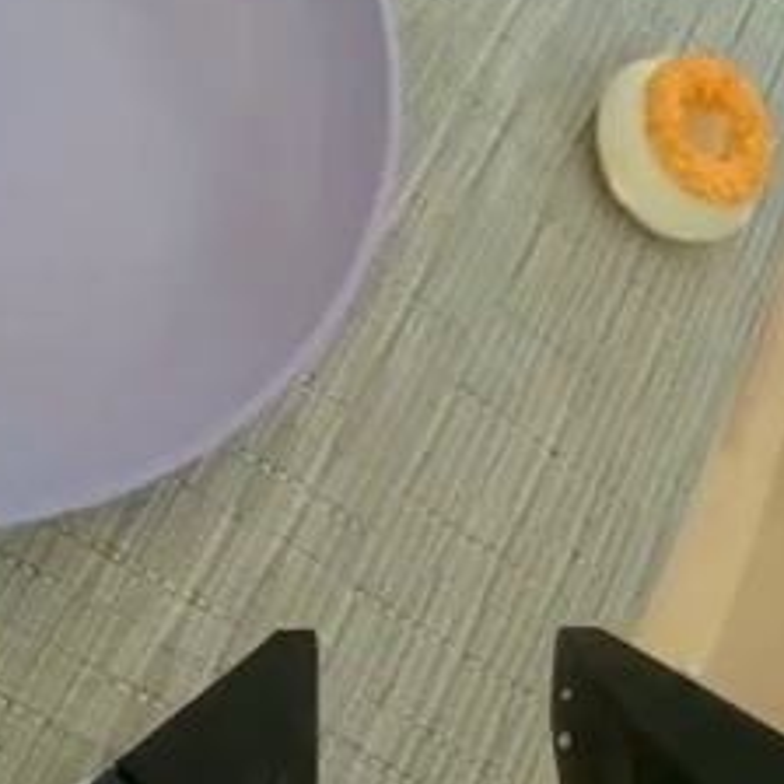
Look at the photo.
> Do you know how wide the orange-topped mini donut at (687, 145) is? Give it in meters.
about 0.043m
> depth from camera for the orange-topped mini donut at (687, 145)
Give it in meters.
about 0.272m
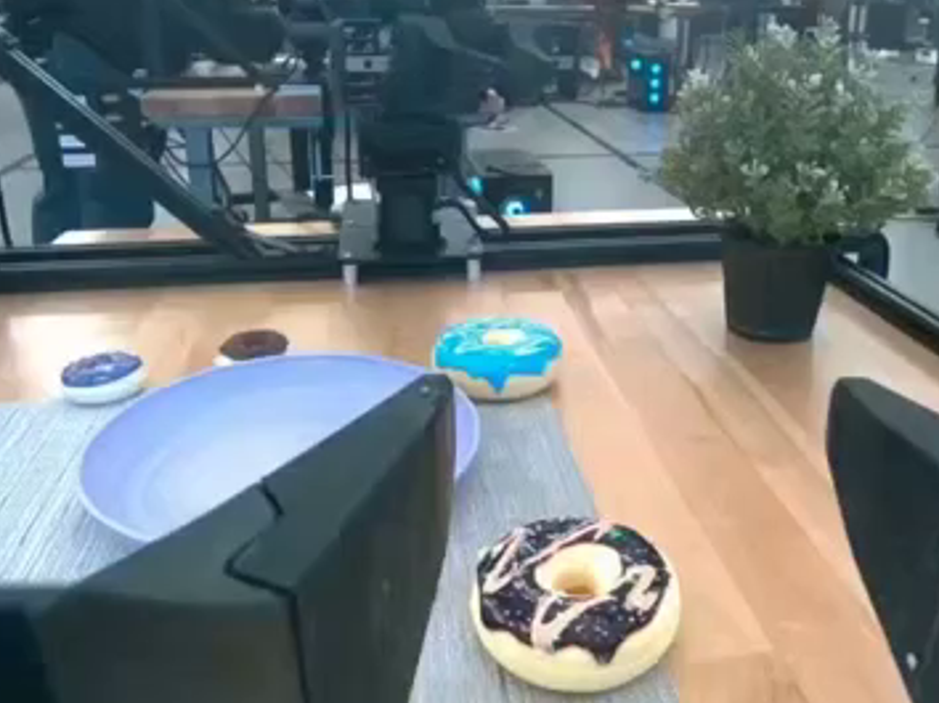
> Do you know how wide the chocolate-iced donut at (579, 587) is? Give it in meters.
about 0.080m
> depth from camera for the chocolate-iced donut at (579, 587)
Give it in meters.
about 0.342m
